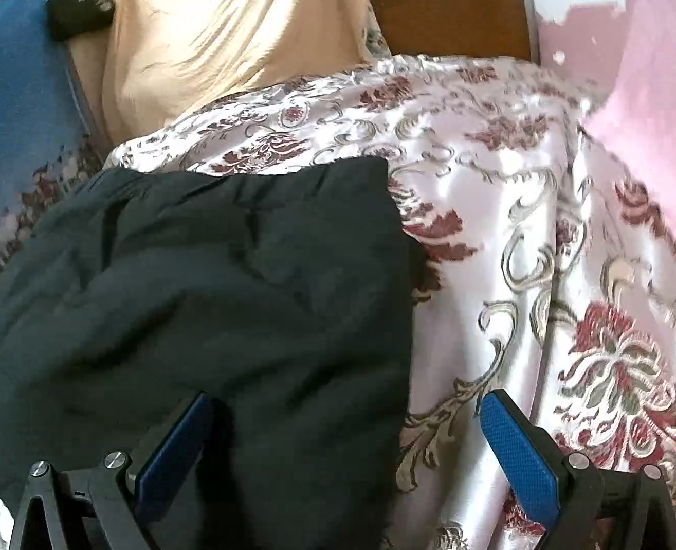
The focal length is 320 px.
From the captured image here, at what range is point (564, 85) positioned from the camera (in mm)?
562

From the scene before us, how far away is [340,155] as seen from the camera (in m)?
0.399

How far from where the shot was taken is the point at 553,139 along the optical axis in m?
0.297

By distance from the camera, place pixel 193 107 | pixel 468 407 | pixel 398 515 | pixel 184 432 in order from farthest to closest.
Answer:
pixel 193 107 > pixel 468 407 > pixel 398 515 > pixel 184 432

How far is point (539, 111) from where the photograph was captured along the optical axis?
39.8 centimetres

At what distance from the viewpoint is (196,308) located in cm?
12.7

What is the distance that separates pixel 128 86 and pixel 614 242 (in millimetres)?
1506

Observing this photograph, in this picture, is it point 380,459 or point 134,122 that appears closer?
point 380,459

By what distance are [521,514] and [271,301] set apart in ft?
0.471

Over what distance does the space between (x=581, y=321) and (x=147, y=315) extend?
0.221 metres

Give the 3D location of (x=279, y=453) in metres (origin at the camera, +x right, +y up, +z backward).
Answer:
(-0.020, -0.060, -0.095)

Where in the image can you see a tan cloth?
(219, 31)

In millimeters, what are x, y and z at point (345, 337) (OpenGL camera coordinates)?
(3, -24, -119)

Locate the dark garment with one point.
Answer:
(199,283)

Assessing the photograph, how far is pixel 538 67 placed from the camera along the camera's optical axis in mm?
787

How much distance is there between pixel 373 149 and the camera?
399mm

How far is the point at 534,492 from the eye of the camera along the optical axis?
0.056 m

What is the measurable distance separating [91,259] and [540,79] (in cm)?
103.9

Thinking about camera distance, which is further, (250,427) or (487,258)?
(487,258)
